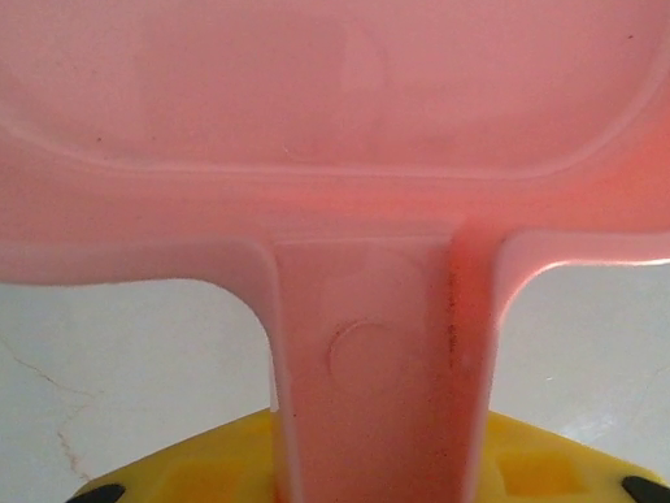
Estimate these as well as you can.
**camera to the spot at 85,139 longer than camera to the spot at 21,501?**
nope

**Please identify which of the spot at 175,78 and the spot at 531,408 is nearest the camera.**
the spot at 175,78

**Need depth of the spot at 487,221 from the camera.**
about 6 cm

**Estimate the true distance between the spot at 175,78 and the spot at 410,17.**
about 4 cm

